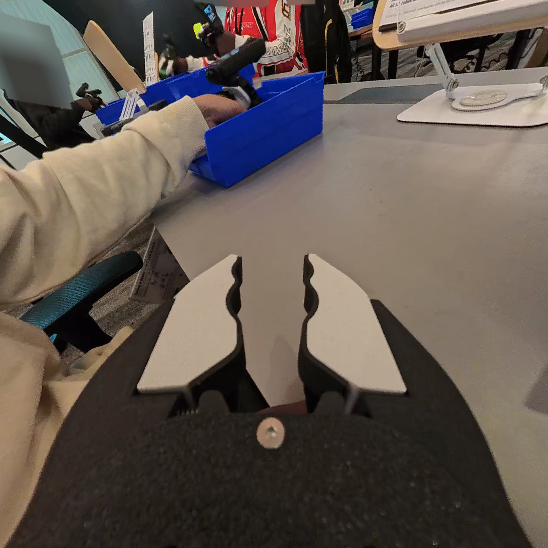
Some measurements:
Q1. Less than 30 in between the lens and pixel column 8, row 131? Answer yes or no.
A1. no

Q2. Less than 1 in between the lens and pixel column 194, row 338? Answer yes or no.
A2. no

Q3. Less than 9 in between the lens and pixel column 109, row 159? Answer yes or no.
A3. no

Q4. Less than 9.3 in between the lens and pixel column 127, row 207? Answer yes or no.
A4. no

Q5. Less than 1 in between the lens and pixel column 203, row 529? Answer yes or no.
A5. no

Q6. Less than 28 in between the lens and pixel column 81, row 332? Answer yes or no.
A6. yes

